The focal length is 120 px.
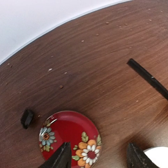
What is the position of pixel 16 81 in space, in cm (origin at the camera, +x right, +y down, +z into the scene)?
(-23.6, -0.9, 36.8)

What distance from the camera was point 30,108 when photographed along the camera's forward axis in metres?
0.321

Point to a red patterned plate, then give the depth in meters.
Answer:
(70, 117), 0.277 meters

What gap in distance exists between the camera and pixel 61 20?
0.436 metres

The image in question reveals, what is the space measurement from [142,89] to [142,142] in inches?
5.28

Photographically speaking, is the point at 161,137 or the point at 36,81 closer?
the point at 161,137

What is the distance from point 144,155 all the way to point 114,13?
482 millimetres

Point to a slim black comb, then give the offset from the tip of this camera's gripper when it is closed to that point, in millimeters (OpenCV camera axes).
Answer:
(151, 80), offset (167, -66, 190)

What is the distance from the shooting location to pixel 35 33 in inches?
17.09

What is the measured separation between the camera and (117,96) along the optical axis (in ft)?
0.936

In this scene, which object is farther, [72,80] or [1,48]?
[1,48]

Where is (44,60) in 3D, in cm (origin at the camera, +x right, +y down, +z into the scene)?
(-13.3, -7.9, 37.4)

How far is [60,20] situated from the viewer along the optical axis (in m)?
0.436

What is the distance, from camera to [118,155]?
23.3 cm

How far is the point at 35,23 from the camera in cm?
39.6

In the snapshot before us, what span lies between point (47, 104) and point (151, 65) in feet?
1.035

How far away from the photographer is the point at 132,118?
258mm

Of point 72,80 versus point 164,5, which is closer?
point 72,80

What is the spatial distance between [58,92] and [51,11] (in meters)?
0.314
